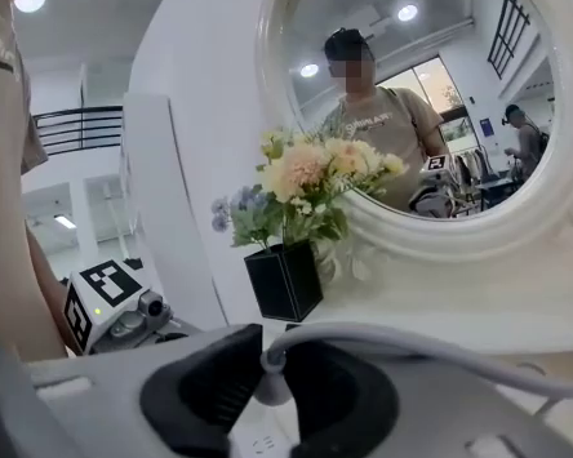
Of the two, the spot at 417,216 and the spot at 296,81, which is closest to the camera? the spot at 417,216
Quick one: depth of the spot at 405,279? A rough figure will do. 28cm
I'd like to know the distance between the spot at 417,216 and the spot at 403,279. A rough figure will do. 10cm
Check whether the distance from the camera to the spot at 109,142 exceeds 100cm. yes
